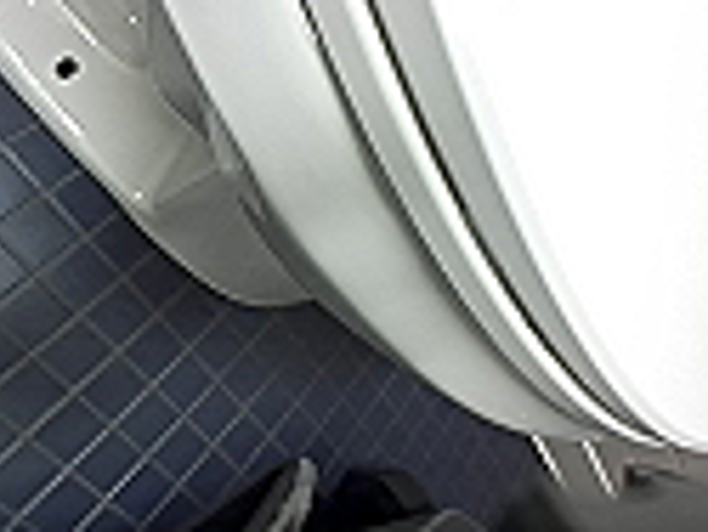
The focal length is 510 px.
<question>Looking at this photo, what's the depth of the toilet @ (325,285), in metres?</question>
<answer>Maybe 0.224 metres.</answer>
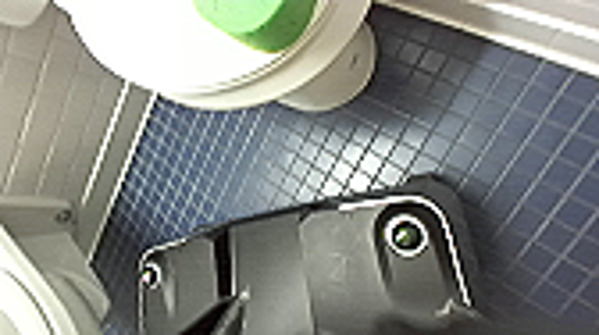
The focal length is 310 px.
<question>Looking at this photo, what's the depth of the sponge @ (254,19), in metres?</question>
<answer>Maybe 0.281 metres.</answer>
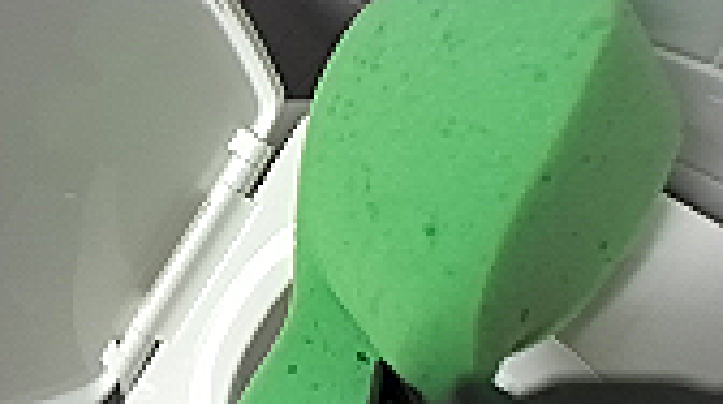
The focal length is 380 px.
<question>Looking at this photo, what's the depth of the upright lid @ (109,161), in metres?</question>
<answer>Maybe 0.248 metres.</answer>
